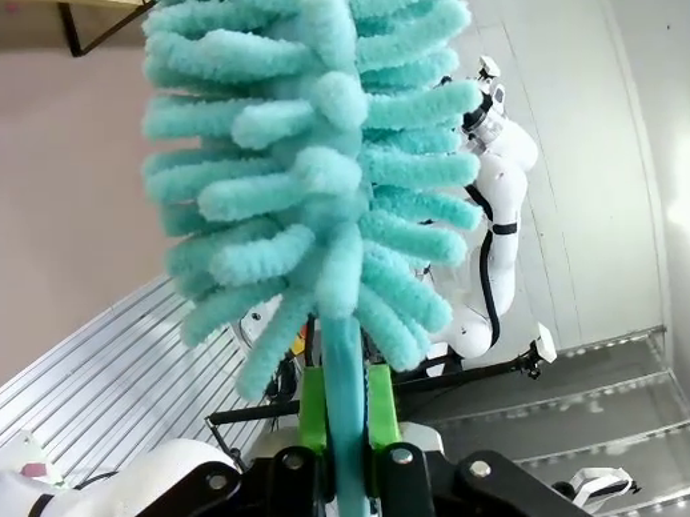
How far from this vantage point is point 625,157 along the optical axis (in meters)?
3.363

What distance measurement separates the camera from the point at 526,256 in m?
3.904

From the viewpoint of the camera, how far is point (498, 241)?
1.009 meters

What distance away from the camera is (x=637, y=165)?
3.356 metres

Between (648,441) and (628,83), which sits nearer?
(648,441)

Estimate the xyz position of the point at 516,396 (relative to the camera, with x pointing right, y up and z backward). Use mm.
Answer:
(1434, -1145, -3763)

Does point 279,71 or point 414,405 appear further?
point 414,405

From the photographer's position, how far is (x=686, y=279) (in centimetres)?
300.1

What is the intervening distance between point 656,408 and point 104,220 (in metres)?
3.691

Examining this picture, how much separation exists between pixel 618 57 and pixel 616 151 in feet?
2.458

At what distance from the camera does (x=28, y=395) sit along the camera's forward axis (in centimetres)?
60.6

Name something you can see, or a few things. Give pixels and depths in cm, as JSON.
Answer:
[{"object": "fluffy teal duster", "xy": [309, 125], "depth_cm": 8.8}]

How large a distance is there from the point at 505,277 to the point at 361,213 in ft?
3.452

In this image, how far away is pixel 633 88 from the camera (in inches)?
122.54

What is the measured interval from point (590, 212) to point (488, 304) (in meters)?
3.062

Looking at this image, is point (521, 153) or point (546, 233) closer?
point (521, 153)

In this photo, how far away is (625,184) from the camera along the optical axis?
344.0 cm

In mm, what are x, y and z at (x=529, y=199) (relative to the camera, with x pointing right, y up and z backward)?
(1497, 491, -3725)
